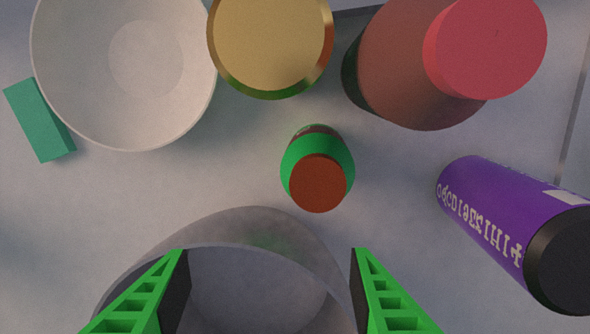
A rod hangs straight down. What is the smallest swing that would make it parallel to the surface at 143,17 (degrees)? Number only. 66
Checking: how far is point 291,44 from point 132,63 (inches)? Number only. 7.3
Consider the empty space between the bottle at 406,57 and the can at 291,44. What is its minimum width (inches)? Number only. 0.4
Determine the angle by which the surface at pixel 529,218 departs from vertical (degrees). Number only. 0
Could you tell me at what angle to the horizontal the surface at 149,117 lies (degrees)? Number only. 31
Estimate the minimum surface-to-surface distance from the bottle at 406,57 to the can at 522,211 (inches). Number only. 2.2
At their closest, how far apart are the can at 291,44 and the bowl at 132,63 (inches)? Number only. 0.7
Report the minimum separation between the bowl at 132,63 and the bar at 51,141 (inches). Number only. 1.1
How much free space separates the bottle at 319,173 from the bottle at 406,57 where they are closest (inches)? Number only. 0.9
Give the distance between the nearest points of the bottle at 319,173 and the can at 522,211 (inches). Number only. 2.9
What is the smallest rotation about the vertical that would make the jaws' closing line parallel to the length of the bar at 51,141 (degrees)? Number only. 69
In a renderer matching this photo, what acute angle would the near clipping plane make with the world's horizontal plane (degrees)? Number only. 12
